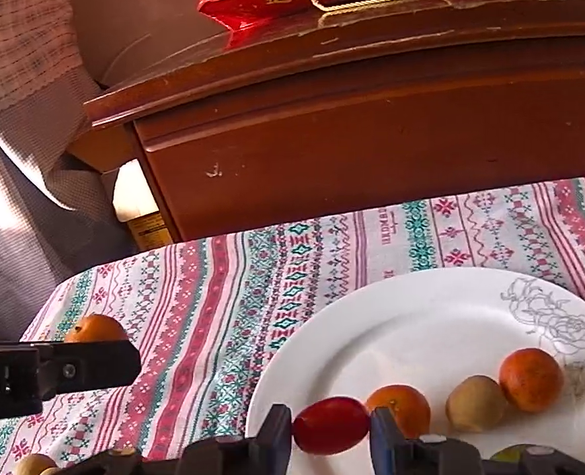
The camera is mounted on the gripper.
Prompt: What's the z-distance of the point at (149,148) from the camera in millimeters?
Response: 422 mm

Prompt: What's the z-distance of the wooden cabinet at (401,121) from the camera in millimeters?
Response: 365 mm

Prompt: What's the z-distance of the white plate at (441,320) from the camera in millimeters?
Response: 283 mm

